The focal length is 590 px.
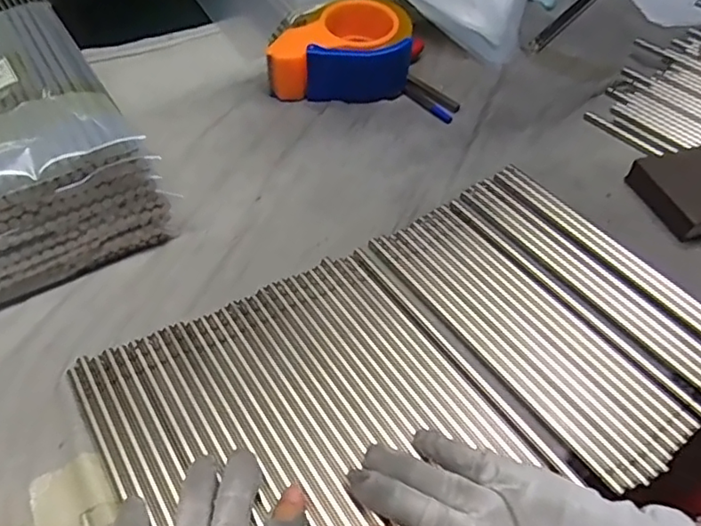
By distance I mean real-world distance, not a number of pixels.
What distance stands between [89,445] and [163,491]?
0.055 m

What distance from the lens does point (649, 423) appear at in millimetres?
384

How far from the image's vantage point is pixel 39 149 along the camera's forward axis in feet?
1.189

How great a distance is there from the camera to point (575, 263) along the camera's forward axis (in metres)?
0.468

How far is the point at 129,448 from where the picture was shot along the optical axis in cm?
34.4

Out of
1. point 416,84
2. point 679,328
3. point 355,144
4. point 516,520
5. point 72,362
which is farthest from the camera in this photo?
point 416,84

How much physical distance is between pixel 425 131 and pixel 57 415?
398 mm

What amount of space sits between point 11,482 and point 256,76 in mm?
435

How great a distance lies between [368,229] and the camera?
1.576ft

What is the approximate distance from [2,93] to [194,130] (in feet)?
0.584

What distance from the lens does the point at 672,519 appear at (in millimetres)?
314

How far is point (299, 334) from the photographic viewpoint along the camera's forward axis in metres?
0.409

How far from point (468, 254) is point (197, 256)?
0.210m

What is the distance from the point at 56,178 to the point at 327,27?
324 mm

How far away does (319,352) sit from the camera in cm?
40.1

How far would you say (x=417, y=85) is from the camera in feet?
2.016

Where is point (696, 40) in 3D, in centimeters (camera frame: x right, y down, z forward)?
(37.6, -24.5, 67.0)

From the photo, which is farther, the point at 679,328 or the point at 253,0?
the point at 253,0

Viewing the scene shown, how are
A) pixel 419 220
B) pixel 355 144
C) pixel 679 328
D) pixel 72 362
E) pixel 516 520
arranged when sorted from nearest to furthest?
pixel 516 520, pixel 72 362, pixel 679 328, pixel 419 220, pixel 355 144

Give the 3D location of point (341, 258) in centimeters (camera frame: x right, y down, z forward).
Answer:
(-0.8, -0.4, 45.9)

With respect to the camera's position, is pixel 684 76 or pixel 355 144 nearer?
pixel 355 144

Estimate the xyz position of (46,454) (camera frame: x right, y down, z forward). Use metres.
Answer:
(-0.179, 0.112, 0.341)

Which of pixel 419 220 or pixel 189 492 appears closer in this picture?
pixel 189 492
